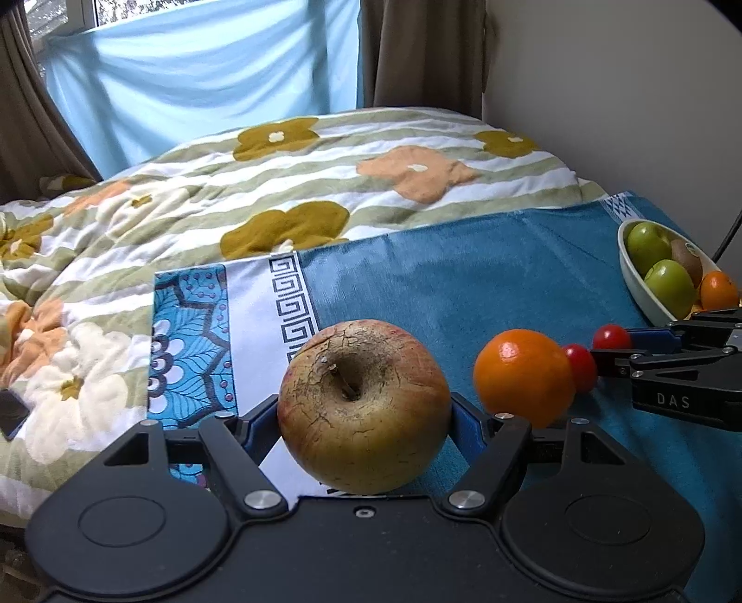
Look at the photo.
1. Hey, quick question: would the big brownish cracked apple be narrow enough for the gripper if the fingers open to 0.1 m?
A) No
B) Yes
B
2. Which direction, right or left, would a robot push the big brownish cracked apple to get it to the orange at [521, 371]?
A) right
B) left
A
